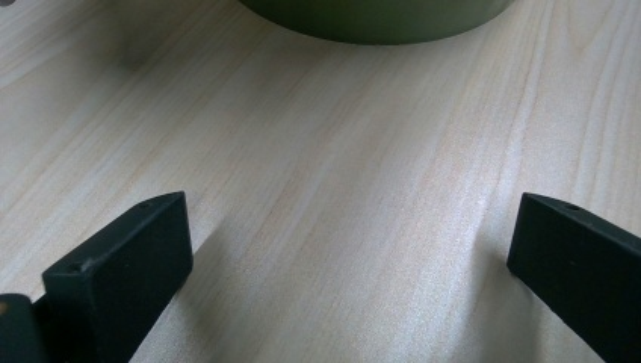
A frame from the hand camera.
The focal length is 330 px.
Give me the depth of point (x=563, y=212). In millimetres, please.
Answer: 71 millimetres
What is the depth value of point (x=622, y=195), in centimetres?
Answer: 10.7 centimetres
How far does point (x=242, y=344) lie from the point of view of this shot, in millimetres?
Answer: 88 millimetres
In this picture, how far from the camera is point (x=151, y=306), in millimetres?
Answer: 67 millimetres
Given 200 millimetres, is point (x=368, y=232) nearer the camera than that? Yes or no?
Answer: yes
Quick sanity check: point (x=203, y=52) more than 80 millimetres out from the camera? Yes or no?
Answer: yes
